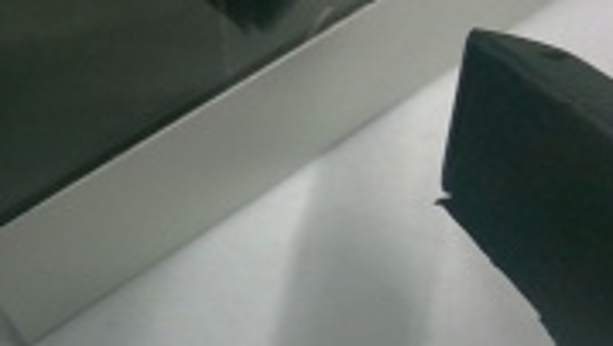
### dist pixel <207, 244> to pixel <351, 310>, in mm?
23mm

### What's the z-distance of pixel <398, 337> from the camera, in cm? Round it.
12cm

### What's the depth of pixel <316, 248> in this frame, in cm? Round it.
12cm

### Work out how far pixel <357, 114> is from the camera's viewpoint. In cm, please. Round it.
12cm

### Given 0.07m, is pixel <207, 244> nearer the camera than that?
no

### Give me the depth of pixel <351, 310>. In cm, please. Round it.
12cm

